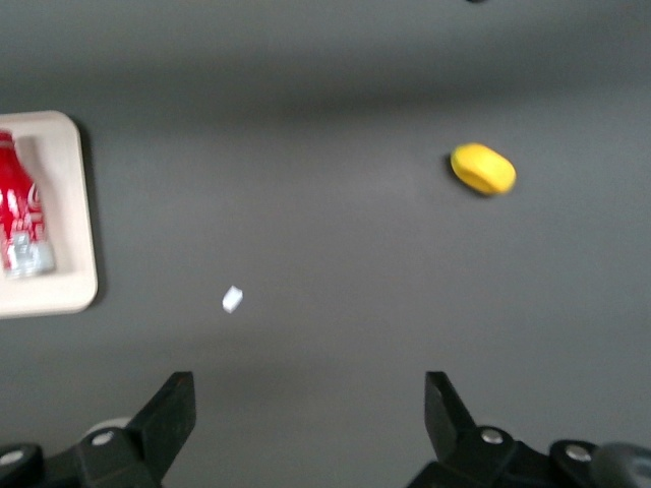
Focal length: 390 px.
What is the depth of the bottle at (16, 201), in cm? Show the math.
True size ≈ 19.6 cm
Edges: (1, 129), (31, 274)
Size in the image = √((31 - 1)² + (274 - 129)²) = 148 px
Depth = focal length × true size / size in the image = 390 × 19.6 / 148 = 51.6 cm
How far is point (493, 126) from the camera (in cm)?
53.9
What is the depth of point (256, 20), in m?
0.533
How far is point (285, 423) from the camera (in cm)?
55.7
